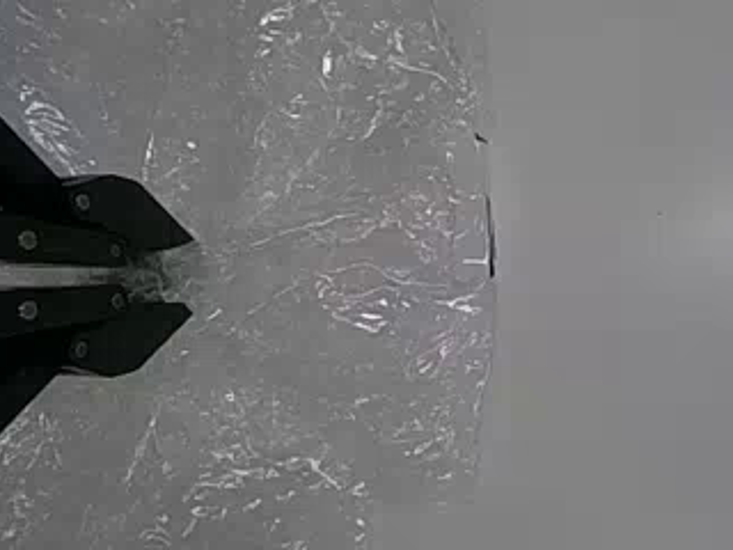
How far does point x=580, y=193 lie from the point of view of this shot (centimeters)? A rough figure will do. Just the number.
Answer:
26
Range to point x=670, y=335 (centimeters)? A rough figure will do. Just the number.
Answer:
26
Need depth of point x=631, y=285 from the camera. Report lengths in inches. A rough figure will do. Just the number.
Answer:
10
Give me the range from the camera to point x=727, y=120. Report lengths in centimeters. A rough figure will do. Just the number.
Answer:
29
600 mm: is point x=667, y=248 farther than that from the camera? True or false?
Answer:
False
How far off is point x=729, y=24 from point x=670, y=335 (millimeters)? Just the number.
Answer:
205
